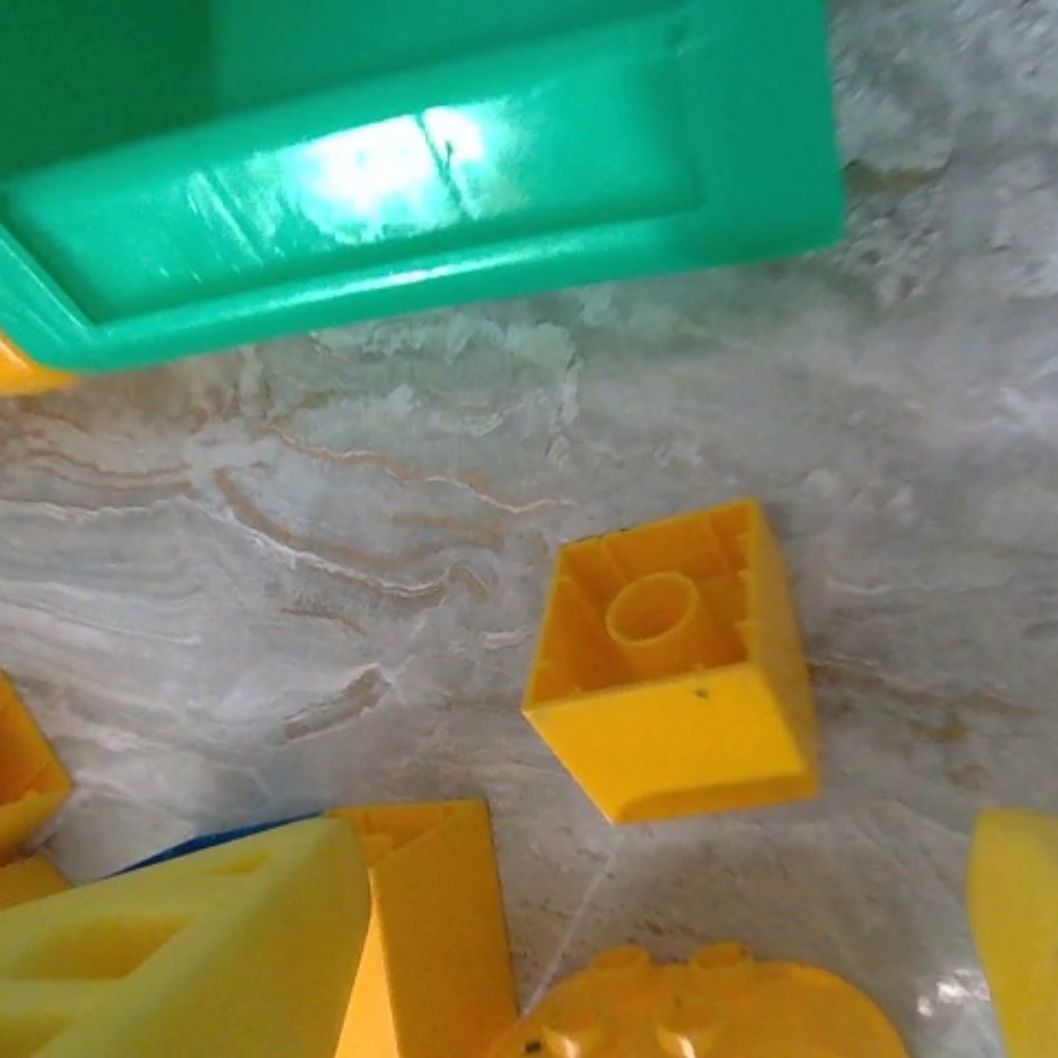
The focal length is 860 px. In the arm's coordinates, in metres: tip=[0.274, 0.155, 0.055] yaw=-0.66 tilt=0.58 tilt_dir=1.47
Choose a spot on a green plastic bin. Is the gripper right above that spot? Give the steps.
Green plastic bin: at (186, 175)
Spot straight below the gripper: (721, 801)
Error right in the image ≈ -0.058 m
Error up in the image ≈ 0.081 m
Image right, in the arm's axes = (cos(yaw), sin(yaw)) = (cos(-0.66), sin(-0.66)) = (0.790, -0.613)
Image up, in the arm's axes = (-sin(yaw), cos(yaw)) = (0.613, 0.790)
Move = error right × image right + error up × image up = -0.058 × (0.790, -0.613) + 0.081 × (0.613, 0.790) = (0.004, 0.100) m
Goal = tip + move = (0.274, 0.155) + (0.004, 0.100) = (0.278, 0.255) m
Distance to move = √(0.004² + 0.100²) = 0.100 m
Lined up (within 0.02 m)? 0.100 ≥ 0.02, so no
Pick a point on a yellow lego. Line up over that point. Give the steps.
Yellow lego: at (666, 688)
Spot straight below the gripper: (721, 801)
Error right in the image ≈ -0.002 m
Error up in the image ≈ 0.017 m
Image right, in the arm's axes = (cos(yaw), sin(yaw)) = (cos(-0.66), sin(-0.66)) = (0.790, -0.613)
Image up, in the arm's axes = (-sin(yaw), cos(yaw)) = (0.613, 0.790)
Move = error right × image right + error up × image up = -0.002 × (0.790, -0.613) + 0.017 × (0.613, 0.790) = (0.009, 0.015) m
Goal = tip + move = (0.274, 0.155) + (0.009, 0.015) = (0.283, 0.170) m
Distance to move = √(0.009² + 0.015²) = 0.017 m
Already lined up (within 0.02 m)? 0.017 < 0.02, so yes
